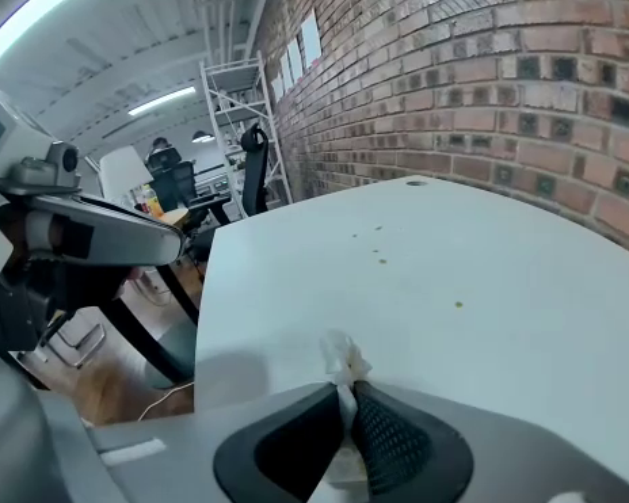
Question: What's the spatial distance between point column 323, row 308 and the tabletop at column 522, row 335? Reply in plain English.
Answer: Close to 0.16 metres.

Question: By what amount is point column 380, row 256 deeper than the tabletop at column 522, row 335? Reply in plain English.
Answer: Just about 0.13 metres.

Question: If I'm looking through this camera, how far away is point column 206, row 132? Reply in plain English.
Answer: About 4.24 metres.

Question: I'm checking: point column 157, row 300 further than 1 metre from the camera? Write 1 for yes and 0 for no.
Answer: 1

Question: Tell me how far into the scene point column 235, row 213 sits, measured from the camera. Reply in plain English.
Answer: Estimated at 3.23 metres.

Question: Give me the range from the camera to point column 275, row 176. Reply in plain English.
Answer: It's 2.40 metres away.

